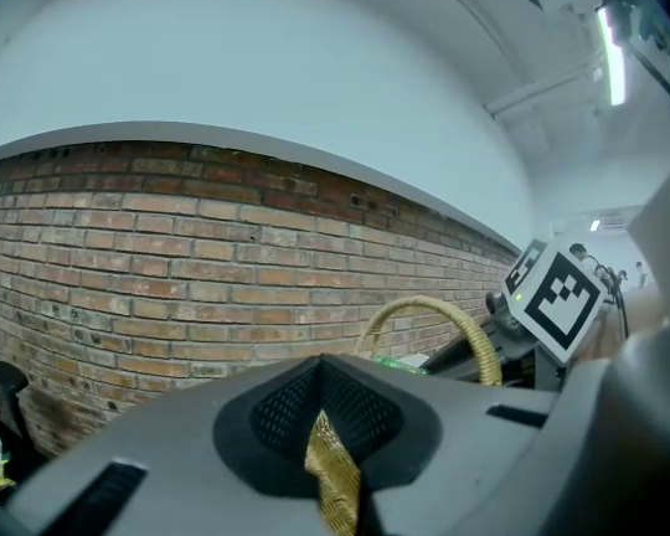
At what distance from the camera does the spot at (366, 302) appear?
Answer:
about 689 mm
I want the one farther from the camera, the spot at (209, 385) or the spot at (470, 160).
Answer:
the spot at (470, 160)
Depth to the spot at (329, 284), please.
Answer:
about 618 mm
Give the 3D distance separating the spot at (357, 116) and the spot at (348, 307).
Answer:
about 645 mm
